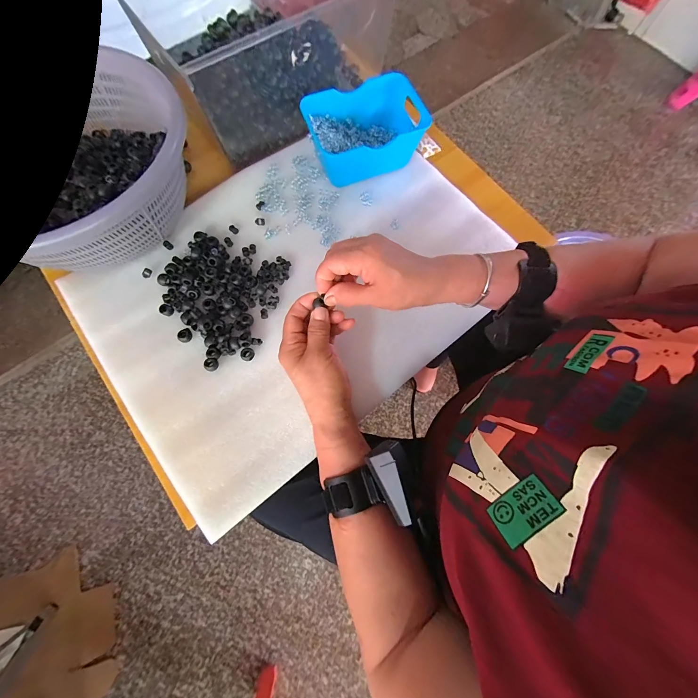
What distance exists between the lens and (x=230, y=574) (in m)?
0.73

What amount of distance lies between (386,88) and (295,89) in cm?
12.7

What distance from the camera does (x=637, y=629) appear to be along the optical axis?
11.1cm

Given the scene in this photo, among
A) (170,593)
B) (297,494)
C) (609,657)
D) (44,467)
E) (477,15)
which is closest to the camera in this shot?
(609,657)

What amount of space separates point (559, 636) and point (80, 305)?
0.51 meters

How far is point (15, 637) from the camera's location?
65.7 centimetres

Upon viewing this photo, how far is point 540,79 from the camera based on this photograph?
1.23 meters

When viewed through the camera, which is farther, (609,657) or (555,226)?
(555,226)

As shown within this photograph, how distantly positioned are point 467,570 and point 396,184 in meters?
0.45

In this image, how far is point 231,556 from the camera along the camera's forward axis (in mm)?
739

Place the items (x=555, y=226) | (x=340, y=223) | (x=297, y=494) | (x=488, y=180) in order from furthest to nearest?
(x=555, y=226) → (x=488, y=180) → (x=340, y=223) → (x=297, y=494)

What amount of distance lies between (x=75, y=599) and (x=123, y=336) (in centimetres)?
80.9

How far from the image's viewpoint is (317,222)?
40.7cm

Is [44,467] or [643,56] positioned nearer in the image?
[44,467]

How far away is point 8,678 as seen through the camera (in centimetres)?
63.5

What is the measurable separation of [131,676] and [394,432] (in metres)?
0.82

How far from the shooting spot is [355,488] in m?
0.28

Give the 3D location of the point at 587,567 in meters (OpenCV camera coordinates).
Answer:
(0.107, 0.098, 0.133)

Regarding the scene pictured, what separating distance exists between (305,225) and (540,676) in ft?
1.45

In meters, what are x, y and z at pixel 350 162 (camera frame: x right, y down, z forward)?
(0.002, -0.248, 0.393)

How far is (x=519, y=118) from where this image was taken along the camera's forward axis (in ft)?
3.87

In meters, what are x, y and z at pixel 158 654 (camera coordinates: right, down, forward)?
(-0.439, 0.707, 0.683)

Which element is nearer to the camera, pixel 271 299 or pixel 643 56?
pixel 271 299
